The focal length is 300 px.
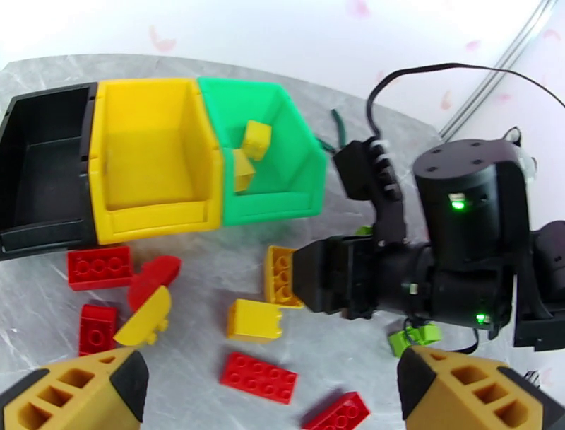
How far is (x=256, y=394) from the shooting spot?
0.723 ft

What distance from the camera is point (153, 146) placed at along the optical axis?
336 millimetres

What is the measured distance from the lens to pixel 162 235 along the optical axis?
0.851ft

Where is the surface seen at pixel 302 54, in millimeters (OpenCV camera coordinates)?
(55, -328, 512)

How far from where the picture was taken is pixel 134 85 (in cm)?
28.3

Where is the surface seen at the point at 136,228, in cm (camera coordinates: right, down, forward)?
(-12.3, 0.6, 24.3)

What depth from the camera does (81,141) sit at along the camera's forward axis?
21.6cm

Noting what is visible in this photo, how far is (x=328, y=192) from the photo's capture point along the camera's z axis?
41.0cm

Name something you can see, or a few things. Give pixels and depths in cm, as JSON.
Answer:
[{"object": "red brick", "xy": [99, 267], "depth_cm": 23.0}, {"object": "black bin", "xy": [42, 233], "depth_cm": 19.8}, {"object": "yellow bin", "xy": [156, 212], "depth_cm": 25.0}]

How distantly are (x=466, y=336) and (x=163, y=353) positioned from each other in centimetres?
43.4

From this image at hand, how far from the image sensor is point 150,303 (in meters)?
0.22

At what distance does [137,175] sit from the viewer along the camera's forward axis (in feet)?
1.01

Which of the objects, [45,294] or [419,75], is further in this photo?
[419,75]

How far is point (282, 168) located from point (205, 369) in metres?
0.26

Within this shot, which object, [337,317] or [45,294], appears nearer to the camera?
[45,294]

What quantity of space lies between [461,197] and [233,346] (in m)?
0.23

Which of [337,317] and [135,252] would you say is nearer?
[135,252]

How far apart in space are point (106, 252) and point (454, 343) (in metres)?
0.46
